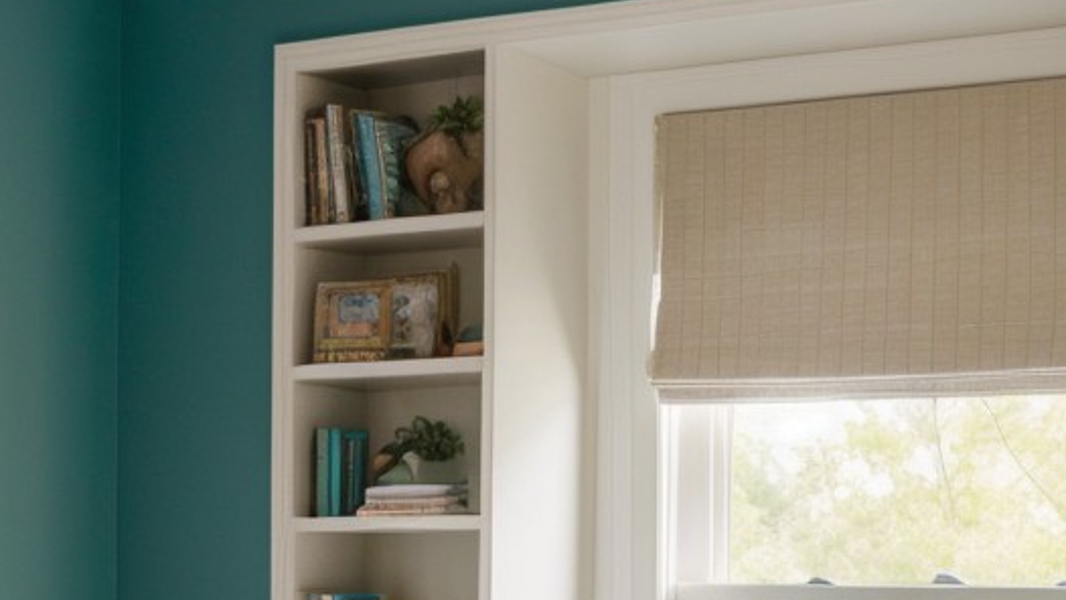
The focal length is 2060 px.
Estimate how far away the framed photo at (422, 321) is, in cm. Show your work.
Opposite edges: (422, 273), (422, 358)
Actual size ≈ 16.9 cm
Size in the image = 358 - 273 = 85 px
Depth = focal length × actual size / size in the image = 2060 × 16.9 / 85 = 409.6 cm
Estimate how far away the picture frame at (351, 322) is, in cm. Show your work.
Opposite edges: (351, 281), (351, 363)
Actual size ≈ 16.3 cm
Size in the image = 363 - 281 = 82 px
Depth = focal length × actual size / size in the image = 2060 × 16.3 / 82 = 409.5 cm
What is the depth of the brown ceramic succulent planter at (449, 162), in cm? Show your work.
Opposite edges: (456, 97), (456, 213)
Actual size ≈ 22.9 cm
Size in the image = 213 - 97 = 116 px
Depth = focal length × actual size / size in the image = 2060 × 22.9 / 116 = 406.7 cm
